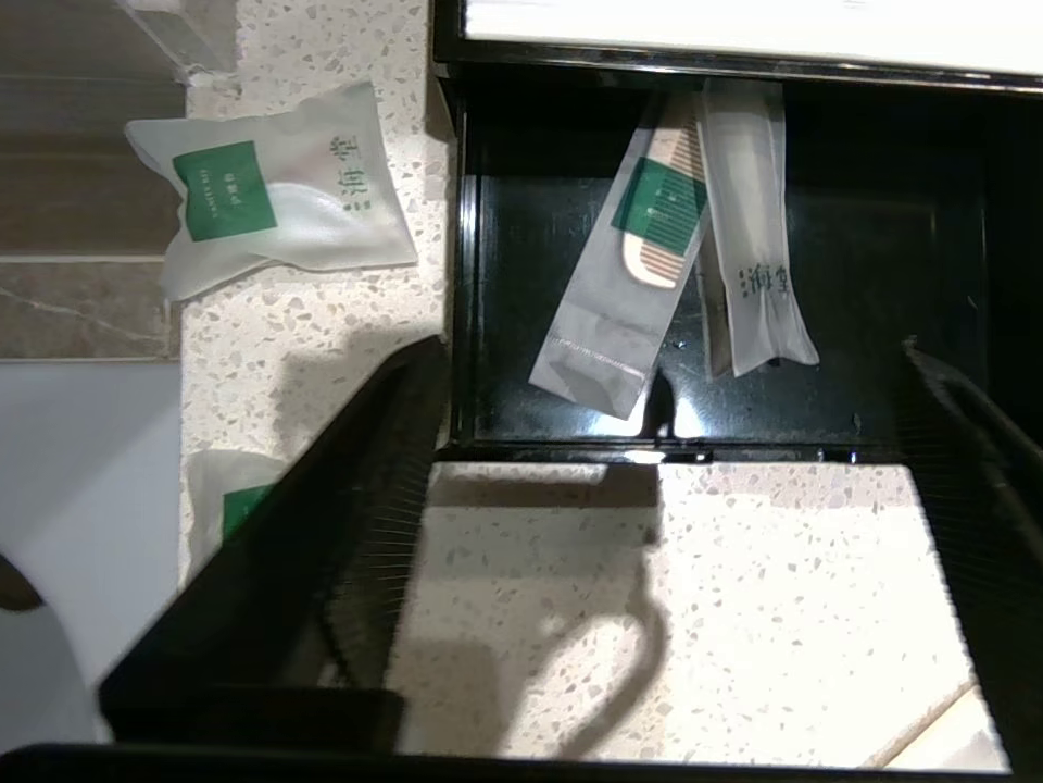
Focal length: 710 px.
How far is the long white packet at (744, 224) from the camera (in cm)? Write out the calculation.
True span ≈ 2.7 cm
Edges: (712, 229), (786, 218)
Span in the image = √((786 − 712)² + (229 − 218)²) = 75 px
Distance = focal length × true span / span in the image = 710 × 2.7 / 75 = 25.6 cm
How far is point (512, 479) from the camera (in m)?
0.265
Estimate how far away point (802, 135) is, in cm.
26.7
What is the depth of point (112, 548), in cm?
45.6
